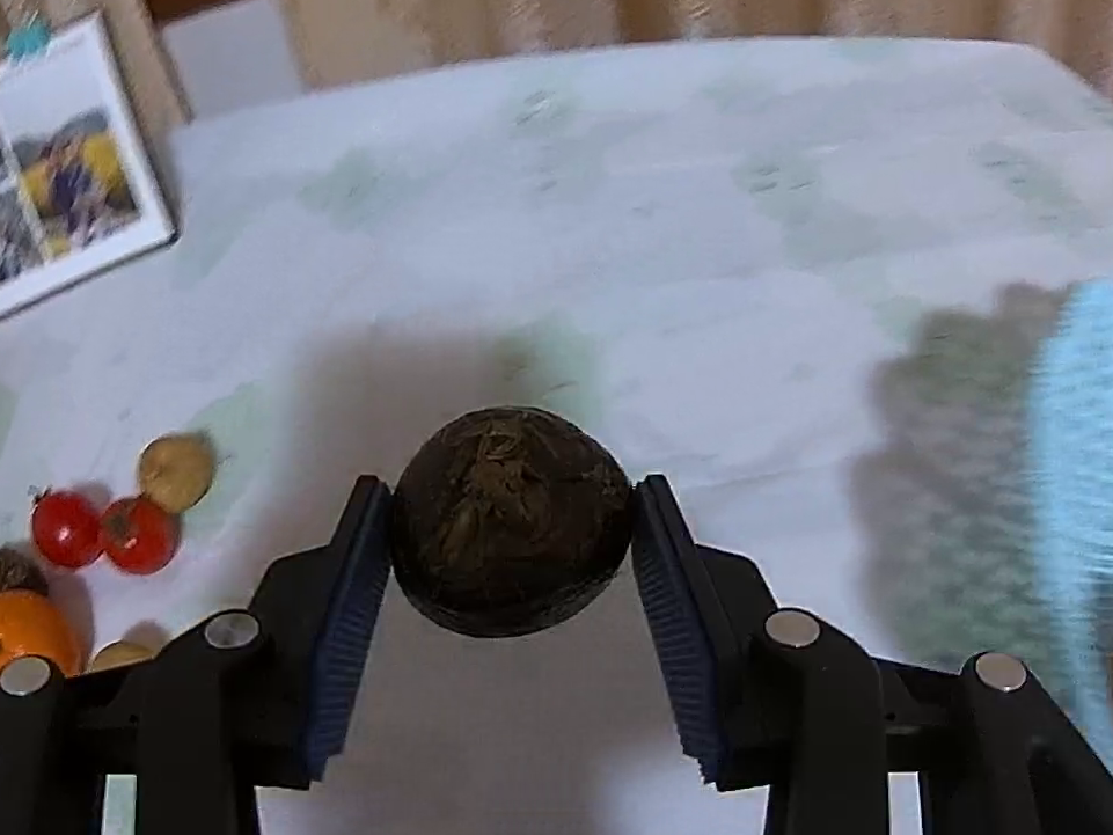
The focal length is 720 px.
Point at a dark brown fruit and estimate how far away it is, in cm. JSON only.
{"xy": [510, 518], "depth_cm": 10.5}
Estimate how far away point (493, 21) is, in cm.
56.6
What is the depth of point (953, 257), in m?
0.253
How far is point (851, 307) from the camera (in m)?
0.245
